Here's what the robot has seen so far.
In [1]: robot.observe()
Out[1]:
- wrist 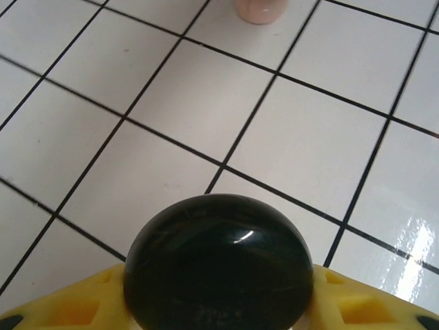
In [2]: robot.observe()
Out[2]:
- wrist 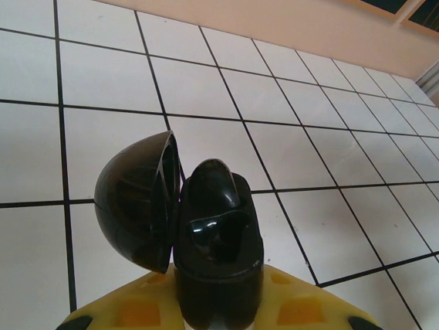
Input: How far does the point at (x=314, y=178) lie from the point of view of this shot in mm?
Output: about 364 millimeters
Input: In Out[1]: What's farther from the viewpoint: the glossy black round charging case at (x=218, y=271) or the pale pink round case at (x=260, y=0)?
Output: the pale pink round case
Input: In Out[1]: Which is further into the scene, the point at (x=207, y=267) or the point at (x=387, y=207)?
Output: the point at (x=387, y=207)
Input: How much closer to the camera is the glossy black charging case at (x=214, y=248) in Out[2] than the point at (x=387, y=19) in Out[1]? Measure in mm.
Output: 220 millimeters
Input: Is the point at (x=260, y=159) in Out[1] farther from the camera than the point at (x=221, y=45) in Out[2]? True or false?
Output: false
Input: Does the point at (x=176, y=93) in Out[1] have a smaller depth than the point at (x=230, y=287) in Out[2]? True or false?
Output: false
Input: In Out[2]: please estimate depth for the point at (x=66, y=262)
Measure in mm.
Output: about 196 millimeters
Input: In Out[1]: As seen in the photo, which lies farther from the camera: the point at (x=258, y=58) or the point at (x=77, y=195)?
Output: the point at (x=258, y=58)
